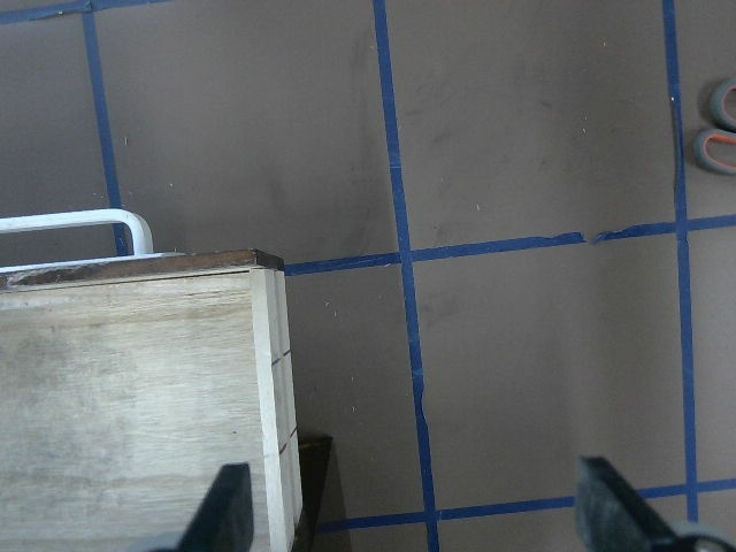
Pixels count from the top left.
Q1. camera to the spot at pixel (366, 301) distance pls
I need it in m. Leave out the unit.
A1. 0.466

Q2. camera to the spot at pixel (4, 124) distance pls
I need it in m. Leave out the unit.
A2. 0.452

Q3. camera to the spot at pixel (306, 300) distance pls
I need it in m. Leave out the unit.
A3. 0.467

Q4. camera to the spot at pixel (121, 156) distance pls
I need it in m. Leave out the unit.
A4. 0.454

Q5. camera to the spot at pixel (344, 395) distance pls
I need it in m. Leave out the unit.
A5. 0.477

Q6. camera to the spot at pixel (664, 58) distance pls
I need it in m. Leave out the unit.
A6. 0.439

